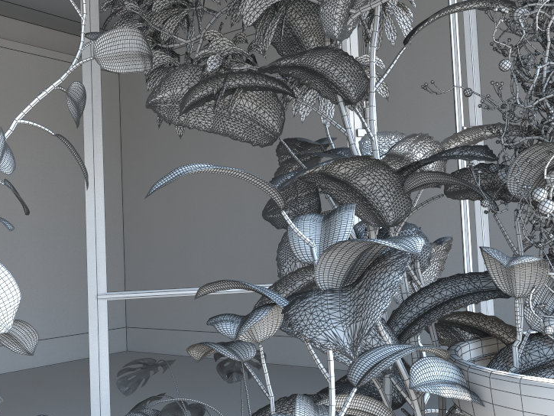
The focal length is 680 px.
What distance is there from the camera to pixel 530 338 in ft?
3.43

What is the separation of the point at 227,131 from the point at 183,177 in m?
7.02

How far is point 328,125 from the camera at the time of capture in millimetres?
1546

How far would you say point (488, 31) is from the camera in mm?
6180

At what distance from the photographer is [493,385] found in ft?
2.98

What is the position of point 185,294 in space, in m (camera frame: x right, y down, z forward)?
(-0.26, 0.25, 1.92)

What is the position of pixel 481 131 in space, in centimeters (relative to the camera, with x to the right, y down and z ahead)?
(46, -17, 154)

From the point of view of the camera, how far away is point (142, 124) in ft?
29.4

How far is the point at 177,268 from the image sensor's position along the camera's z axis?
850 centimetres

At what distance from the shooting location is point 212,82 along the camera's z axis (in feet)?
4.50

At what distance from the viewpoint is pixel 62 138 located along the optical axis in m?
1.10

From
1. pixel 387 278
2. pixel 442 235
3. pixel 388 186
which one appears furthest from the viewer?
pixel 442 235

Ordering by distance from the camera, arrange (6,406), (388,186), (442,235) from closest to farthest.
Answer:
(388,186) → (6,406) → (442,235)

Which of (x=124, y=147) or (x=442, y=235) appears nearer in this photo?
(x=442, y=235)

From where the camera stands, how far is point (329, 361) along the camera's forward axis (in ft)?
2.71

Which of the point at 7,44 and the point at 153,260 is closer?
the point at 7,44

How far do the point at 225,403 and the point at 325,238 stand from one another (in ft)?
16.7

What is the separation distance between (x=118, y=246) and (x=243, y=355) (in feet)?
27.2

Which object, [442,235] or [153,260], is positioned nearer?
[442,235]

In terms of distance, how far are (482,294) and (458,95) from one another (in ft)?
5.75

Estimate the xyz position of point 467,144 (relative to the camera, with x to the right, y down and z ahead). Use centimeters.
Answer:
(44, -15, 158)

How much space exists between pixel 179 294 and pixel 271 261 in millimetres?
5708

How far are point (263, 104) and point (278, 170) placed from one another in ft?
0.52
